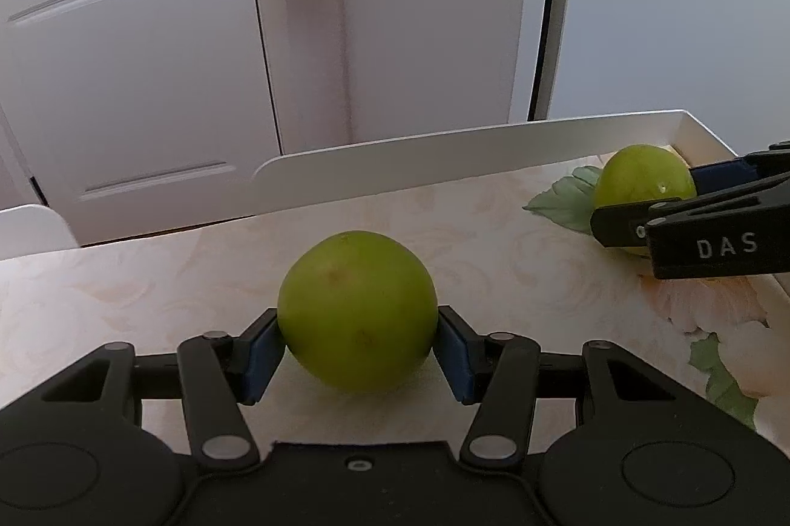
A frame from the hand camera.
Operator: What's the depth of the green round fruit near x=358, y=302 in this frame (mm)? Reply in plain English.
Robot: In this image, the depth of the green round fruit near x=358, y=302 is roughly 121 mm.
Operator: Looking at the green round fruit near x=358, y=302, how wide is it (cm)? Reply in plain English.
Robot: The real-world width of the green round fruit near x=358, y=302 is close to 4.7 cm.
